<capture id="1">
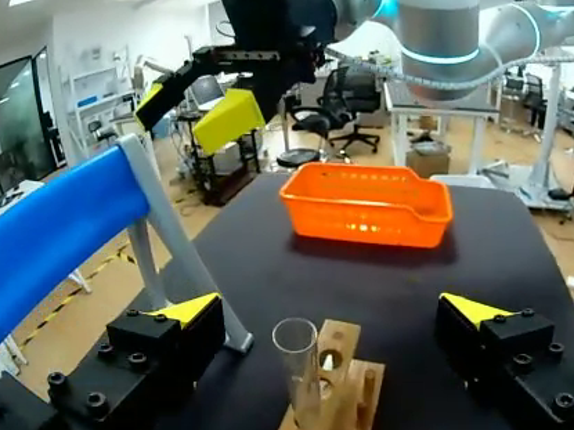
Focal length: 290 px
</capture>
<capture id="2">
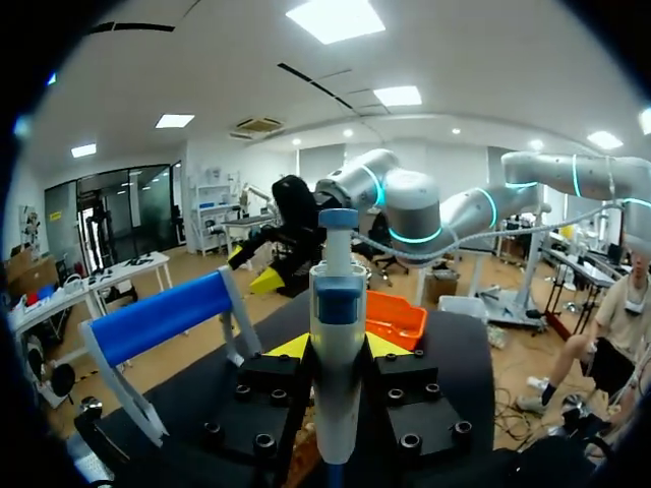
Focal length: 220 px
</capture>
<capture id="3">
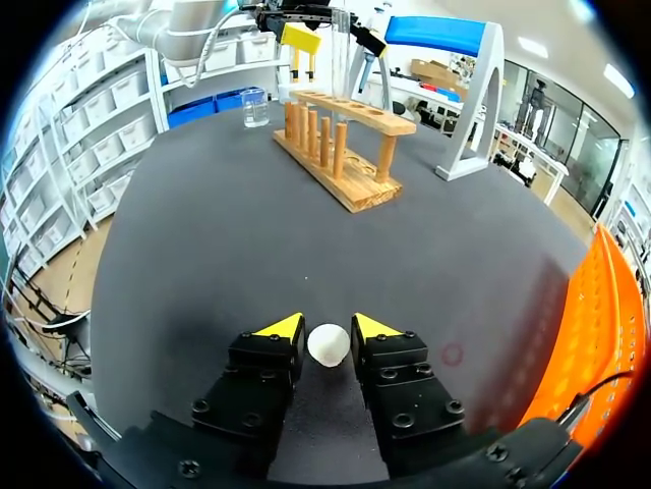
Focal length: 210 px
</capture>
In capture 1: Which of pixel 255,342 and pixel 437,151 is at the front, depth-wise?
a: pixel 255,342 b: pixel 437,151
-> a
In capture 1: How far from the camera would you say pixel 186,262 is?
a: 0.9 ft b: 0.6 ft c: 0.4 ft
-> a
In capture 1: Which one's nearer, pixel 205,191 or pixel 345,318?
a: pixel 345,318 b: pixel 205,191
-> a
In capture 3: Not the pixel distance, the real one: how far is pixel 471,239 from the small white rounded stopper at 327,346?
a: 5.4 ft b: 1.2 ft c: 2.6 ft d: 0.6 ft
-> d
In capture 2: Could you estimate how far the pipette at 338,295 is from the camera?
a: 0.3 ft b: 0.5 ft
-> a
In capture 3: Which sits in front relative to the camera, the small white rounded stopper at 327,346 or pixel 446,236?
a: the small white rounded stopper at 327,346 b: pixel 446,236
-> a
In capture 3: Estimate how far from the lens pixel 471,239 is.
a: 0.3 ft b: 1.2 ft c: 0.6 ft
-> c
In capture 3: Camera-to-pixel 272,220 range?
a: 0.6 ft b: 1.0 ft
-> a
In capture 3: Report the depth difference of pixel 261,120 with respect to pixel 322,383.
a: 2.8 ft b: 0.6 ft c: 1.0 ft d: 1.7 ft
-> c
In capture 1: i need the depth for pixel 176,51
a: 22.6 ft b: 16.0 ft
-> b
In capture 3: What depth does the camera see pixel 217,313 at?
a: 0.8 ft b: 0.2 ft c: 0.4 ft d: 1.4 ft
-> c
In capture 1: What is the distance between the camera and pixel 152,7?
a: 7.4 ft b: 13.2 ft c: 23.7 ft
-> b
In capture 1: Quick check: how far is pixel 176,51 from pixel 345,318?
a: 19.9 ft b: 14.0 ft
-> a
